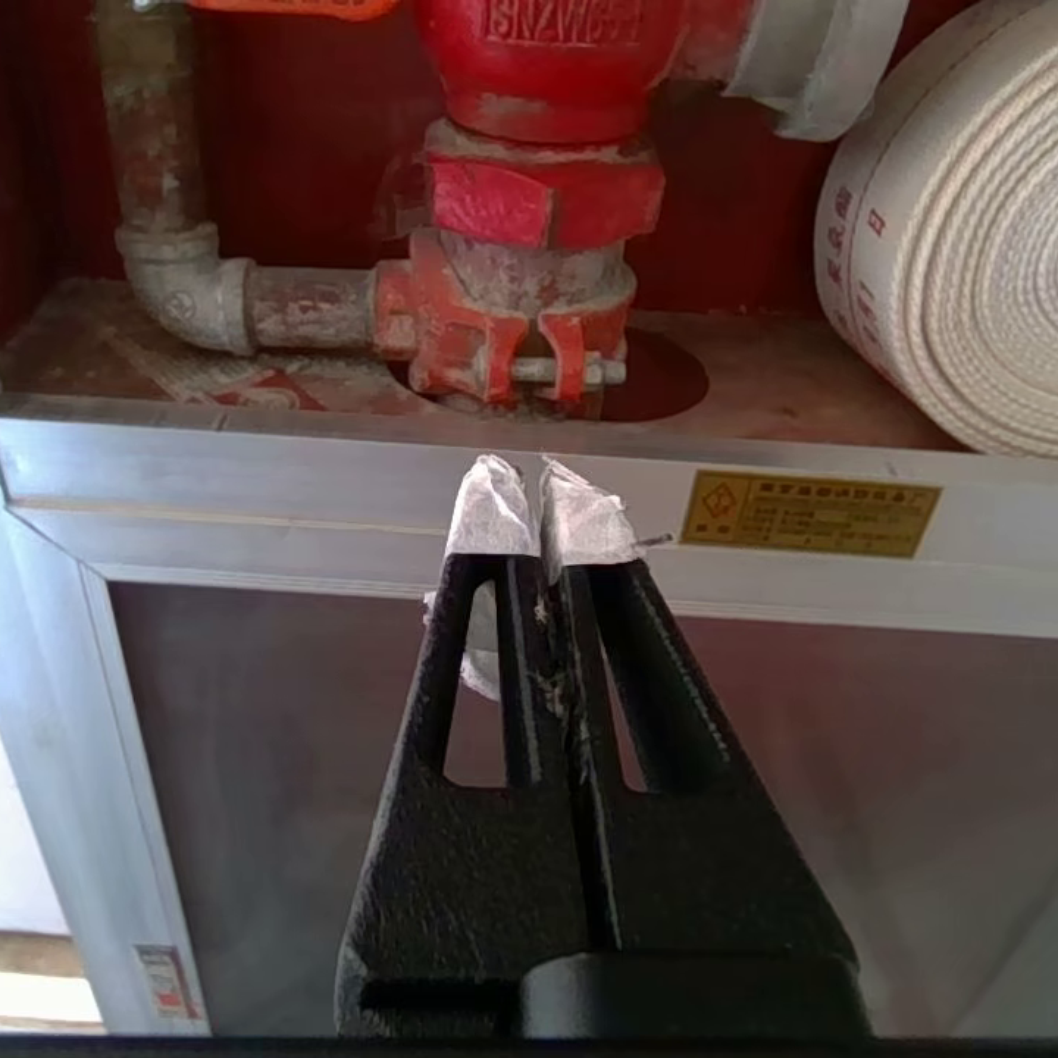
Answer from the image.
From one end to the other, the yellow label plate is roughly 3.6 inches.
